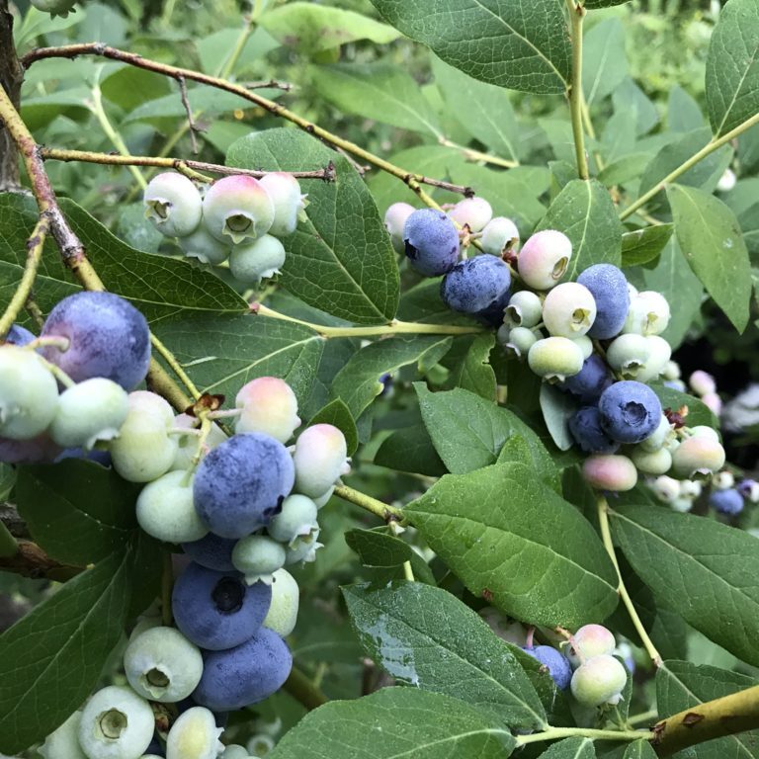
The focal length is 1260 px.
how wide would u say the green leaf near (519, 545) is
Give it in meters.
0.023

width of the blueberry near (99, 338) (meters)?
0.015

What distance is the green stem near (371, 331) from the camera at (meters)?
0.258

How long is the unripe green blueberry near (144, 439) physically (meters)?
0.013

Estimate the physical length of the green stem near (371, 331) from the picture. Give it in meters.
0.047

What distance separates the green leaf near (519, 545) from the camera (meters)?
0.224

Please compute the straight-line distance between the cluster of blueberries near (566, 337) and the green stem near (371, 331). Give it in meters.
0.041

